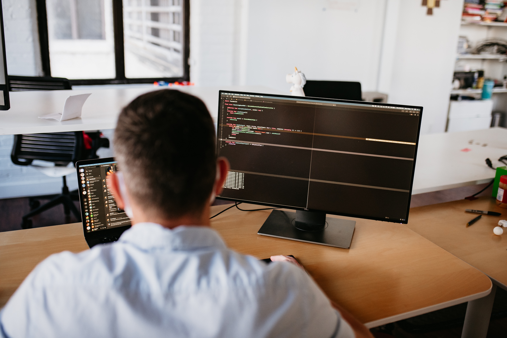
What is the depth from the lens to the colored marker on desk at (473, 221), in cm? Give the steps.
Edge pixels: (466, 225), (481, 215)
True size across the view: about 7.3 cm
Size in the image = sqrt((481 - 466)^2 + (225 - 215)^2) = 18 px
Focal length: about 410 px
Depth = focal length * true size / size in the image = 410 * 7.3 / 18 = 166.3 cm
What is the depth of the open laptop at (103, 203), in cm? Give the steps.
Edge pixels: (97, 158), (109, 242)
True size across the view: about 26.0 cm
Size in the image = sqrt((109 - 97)^2 + (242 - 158)^2) = 85 px
Depth = focal length * true size / size in the image = 410 * 26.0 / 85 = 125.4 cm
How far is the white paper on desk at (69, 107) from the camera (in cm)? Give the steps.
Edge pixels: (38, 117), (90, 94)
True size across the view: about 23.6 cm
Size in the image = sqrt((90 - 38)^2 + (117 - 94)^2) = 57 px
Depth = focal length * true size / size in the image = 410 * 23.6 / 57 = 169.8 cm
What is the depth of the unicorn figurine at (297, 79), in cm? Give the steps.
Edge pixels: (294, 68), (304, 95)
True size across the view: about 12.5 cm
Size in the image = sqrt((304 - 294)^2 + (95 - 68)^2) = 29 px
Depth = focal length * true size / size in the image = 410 * 12.5 / 29 = 176.7 cm
